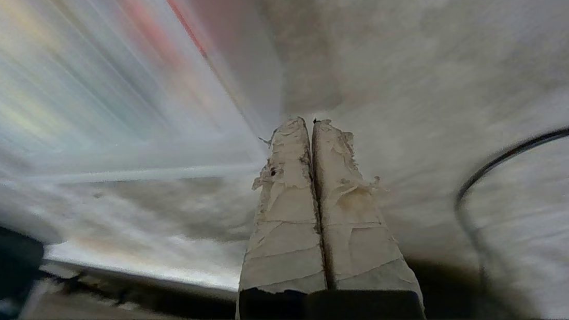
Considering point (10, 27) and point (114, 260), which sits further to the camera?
point (114, 260)

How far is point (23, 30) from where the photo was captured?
284 millimetres

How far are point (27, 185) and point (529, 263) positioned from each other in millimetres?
831

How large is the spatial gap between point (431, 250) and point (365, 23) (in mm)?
361

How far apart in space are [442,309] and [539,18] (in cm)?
44.6

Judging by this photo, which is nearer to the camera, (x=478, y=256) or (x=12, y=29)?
(x=12, y=29)

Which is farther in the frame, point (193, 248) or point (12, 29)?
point (193, 248)

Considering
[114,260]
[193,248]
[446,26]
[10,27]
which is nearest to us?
[446,26]

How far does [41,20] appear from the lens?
270 millimetres

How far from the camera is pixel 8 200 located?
745 millimetres

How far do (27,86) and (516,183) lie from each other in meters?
0.505

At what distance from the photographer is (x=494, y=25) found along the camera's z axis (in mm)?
195

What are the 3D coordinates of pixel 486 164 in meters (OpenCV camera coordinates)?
(0.179, 0.004, 0.296)

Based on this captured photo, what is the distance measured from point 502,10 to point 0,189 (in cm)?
89.6

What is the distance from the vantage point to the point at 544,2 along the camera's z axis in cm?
17.9

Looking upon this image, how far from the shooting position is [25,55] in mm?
311

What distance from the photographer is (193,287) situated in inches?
40.36

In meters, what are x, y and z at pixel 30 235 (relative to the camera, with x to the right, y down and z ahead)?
(-0.775, 0.230, 1.005)

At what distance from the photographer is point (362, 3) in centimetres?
20.3

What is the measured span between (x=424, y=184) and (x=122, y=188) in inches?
17.59

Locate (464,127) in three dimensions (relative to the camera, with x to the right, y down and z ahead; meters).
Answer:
(0.143, -0.026, 0.265)

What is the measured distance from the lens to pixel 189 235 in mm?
644

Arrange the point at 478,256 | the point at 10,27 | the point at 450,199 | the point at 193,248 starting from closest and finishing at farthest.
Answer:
the point at 10,27, the point at 450,199, the point at 478,256, the point at 193,248
